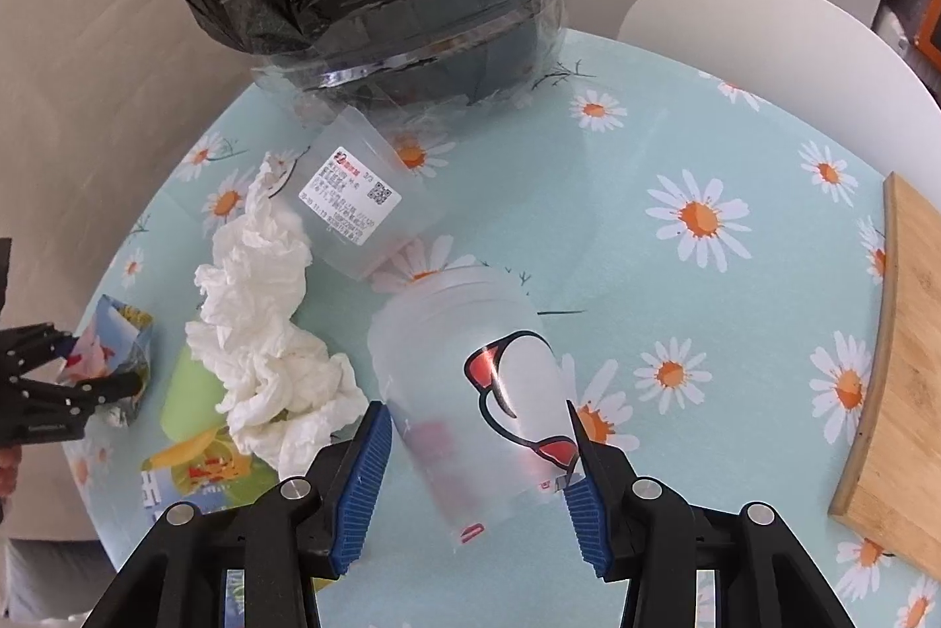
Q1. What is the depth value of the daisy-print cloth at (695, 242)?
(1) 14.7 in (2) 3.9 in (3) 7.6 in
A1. 3

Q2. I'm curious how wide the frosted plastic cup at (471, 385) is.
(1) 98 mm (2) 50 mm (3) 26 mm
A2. 2

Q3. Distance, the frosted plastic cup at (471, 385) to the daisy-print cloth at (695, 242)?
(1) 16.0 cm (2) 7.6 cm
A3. 1

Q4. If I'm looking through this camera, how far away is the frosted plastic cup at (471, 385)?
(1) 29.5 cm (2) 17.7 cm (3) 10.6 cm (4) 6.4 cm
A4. 3

